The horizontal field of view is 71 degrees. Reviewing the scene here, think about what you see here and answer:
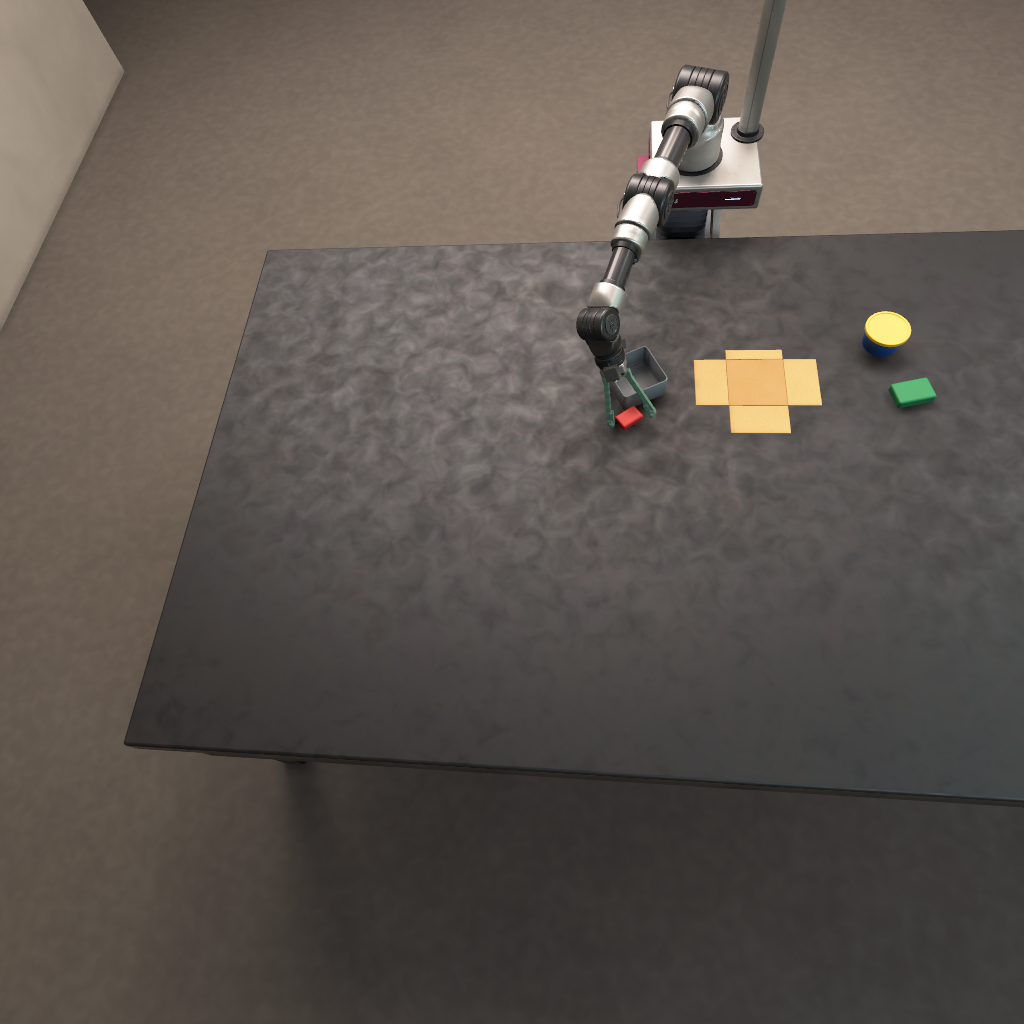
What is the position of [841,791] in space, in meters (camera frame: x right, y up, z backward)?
(0.636, -0.540, -1.390)

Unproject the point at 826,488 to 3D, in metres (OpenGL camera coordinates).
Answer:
(0.723, 0.054, -1.654)

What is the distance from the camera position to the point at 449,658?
5.146ft

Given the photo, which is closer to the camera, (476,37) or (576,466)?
(576,466)

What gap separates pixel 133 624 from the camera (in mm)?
2561

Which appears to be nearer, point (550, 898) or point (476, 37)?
point (550, 898)

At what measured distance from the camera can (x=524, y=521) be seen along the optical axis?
5.562 feet

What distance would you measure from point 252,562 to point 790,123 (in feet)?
10.37

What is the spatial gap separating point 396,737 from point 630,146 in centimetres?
299.2

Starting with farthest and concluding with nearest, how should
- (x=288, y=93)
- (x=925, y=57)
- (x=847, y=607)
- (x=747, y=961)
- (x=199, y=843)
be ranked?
(x=288, y=93) > (x=925, y=57) > (x=199, y=843) > (x=747, y=961) > (x=847, y=607)

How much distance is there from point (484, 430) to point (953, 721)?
119.1 centimetres

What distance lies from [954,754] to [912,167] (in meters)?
2.79

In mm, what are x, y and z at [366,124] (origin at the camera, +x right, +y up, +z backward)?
(-738, 1965, -3651)

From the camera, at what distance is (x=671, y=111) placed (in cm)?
174.1

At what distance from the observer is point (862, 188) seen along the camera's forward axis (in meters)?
3.12

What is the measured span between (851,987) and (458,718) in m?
1.35

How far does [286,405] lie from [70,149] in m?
2.88

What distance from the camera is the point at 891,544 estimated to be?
62.21 inches

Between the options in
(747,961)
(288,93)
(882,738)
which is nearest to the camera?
(882,738)

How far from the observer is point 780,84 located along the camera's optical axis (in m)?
3.47

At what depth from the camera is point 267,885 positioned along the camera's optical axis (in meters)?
2.14

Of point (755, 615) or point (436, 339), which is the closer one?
point (755, 615)

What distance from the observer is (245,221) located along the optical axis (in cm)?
342.5
